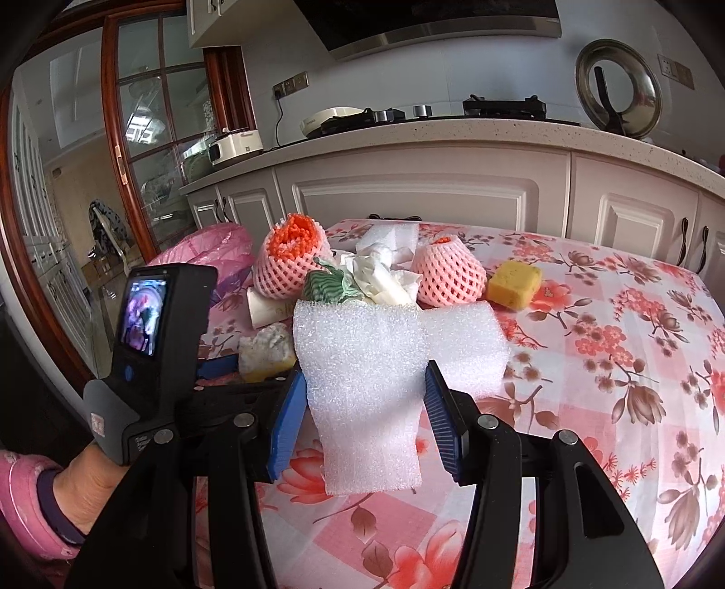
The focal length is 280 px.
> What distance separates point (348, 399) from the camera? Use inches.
5.0
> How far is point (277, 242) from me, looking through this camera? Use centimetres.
26.8
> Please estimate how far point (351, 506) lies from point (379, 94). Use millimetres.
1276
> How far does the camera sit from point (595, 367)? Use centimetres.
18.4
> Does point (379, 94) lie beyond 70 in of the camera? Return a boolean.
false
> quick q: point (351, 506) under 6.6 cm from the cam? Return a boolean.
false
